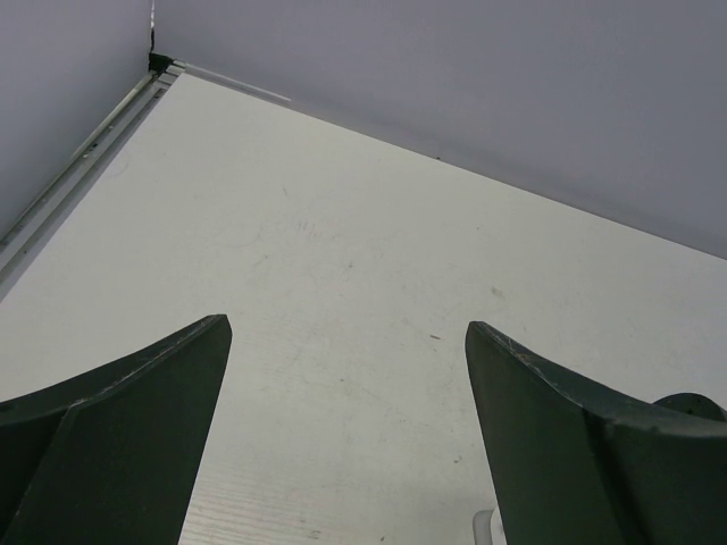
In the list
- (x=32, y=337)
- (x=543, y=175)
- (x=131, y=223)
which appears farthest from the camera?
(x=543, y=175)

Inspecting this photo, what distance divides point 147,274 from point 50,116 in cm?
20.6

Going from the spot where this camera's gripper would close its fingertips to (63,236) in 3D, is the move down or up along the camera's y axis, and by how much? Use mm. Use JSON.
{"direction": "up", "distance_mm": 55}

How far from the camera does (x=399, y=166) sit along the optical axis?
66.4cm

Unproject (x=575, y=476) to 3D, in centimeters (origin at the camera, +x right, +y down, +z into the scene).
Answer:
(3.5, 3.3, 7.3)

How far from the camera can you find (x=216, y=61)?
654mm

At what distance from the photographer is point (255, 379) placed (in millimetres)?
386

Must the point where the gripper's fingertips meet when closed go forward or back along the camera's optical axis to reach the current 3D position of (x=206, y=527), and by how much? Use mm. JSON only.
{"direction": "forward", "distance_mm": 157}

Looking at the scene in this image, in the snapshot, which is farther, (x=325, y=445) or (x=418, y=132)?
(x=418, y=132)

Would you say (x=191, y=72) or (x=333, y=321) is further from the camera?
(x=191, y=72)

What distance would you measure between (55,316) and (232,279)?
0.493 ft

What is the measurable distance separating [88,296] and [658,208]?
2.865 feet

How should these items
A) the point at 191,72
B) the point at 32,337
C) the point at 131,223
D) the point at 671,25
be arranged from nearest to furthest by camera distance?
the point at 32,337
the point at 131,223
the point at 671,25
the point at 191,72

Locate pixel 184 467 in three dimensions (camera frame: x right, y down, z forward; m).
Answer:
(-0.046, 0.049, 0.115)

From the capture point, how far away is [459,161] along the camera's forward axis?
2.449ft

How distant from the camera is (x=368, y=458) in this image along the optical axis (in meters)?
0.38

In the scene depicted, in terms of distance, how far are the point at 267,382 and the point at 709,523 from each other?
36.5cm

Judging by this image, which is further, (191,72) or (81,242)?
(191,72)

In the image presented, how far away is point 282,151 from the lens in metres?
0.59

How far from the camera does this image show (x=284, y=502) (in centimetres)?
33.3

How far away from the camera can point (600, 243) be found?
711 millimetres

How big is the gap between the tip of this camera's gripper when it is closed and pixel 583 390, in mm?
79

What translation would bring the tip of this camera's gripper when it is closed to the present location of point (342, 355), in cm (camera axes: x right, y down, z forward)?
(-1.3, 5.8, 27.9)

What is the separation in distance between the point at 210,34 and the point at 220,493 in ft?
1.95

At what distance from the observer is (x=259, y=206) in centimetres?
51.8

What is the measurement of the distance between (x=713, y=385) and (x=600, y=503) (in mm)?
676

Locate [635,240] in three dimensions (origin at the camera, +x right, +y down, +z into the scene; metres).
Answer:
(0.467, -0.064, 0.753)
